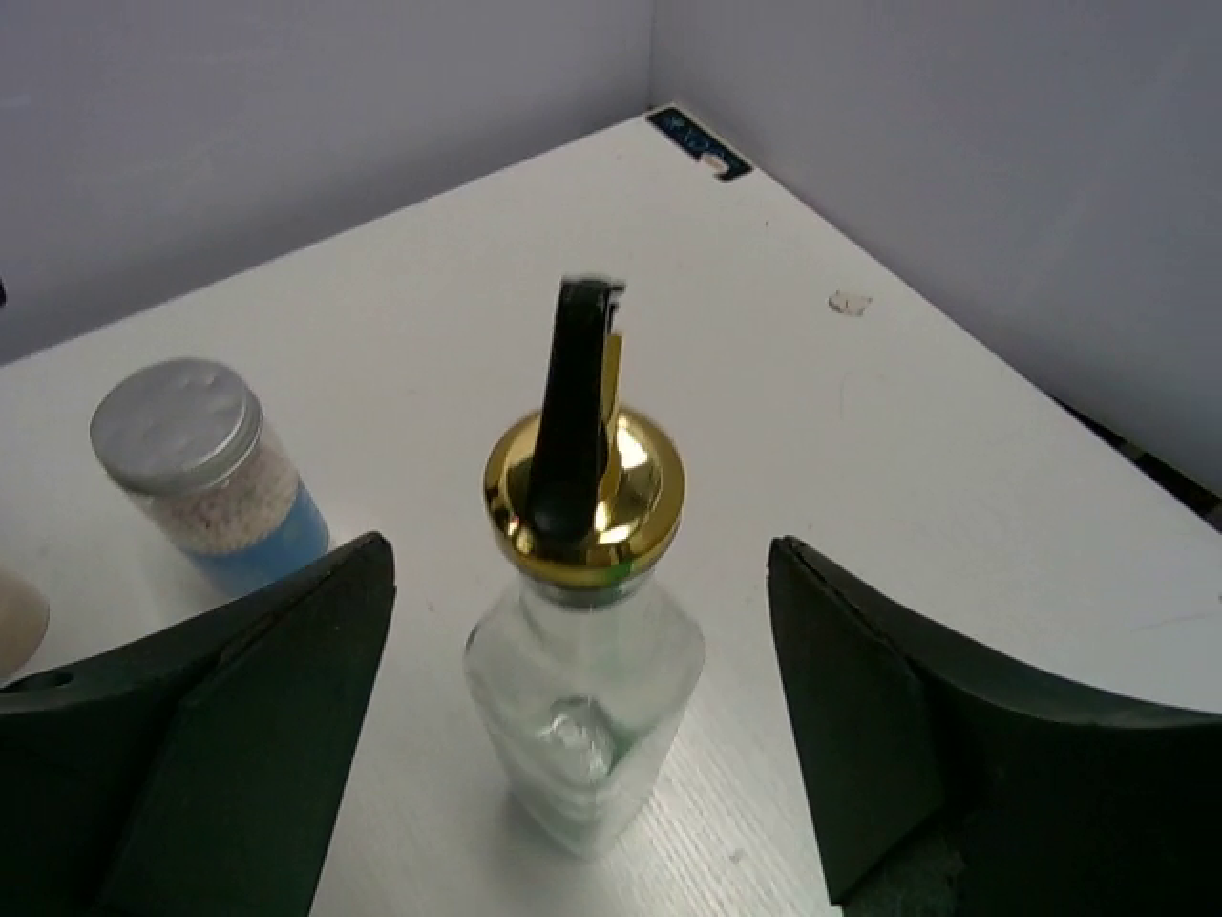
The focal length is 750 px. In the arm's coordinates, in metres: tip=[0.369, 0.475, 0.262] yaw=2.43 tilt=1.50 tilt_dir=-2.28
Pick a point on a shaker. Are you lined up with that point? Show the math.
Shaker: pixel (184, 438)
Spot straight below the gripper: (579, 553)
Gap right in the picture ≈ -0.149 m
Gap up in the picture ≈ 0.093 m
Picture right, in the arm's axes = (cos(yaw), sin(yaw)) = (cos(2.43), sin(2.43)) = (-0.757, 0.653)
Picture up, in the arm's axes = (-sin(yaw), cos(yaw)) = (-0.653, -0.757)
Move = gap right * picture right + gap up * picture up = -0.149 * (-0.757, 0.653) + 0.093 * (-0.653, -0.757) = (0.052, -0.168) m
Goal = tip + move = (0.369, 0.475) + (0.052, -0.168) = (0.421, 0.307) m
Length of the move = sqrt(0.052^2 + (-0.168)^2) = 0.176 m
Lined up (within 0.02 m)? 0.176 >= 0.02, so no
